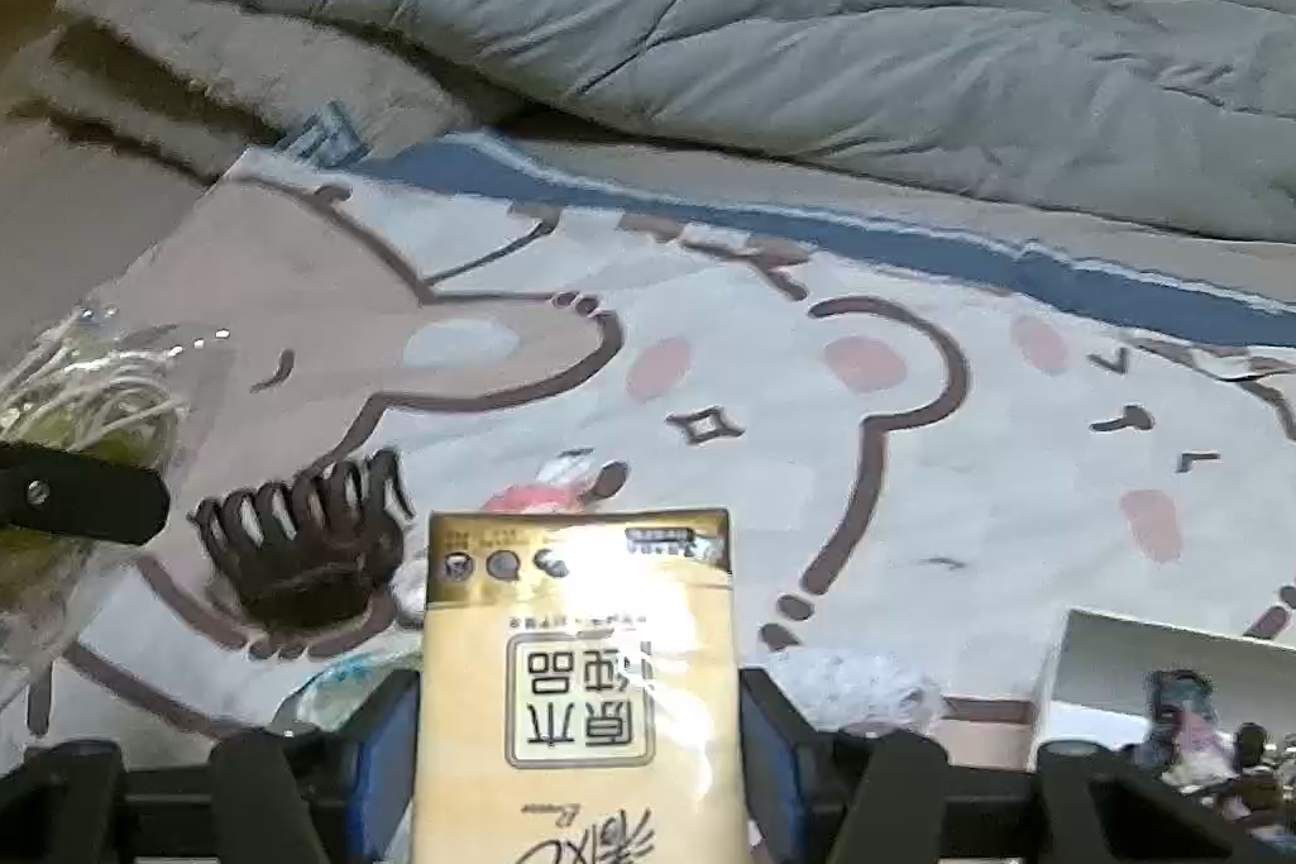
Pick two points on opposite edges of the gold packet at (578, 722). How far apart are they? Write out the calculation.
Physical span ≈ 4.3 cm
Edge pixels: (420, 725), (738, 719)
Span in pixels = √((738 − 420)² + (725 − 719)²) = 318 px
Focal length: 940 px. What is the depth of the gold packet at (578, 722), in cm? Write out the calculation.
Depth = focal length × physical span / span in pixels = 940 × 4.3 / 318 = 12.7 cm
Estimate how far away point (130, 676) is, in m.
0.358
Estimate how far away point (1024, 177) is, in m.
0.622
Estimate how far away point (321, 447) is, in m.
0.467
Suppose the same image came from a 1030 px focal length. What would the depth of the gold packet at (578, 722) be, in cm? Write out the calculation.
Depth = focal length × physical span / span in pixels = 1030 × 4.3 / 318 = 13.9 cm
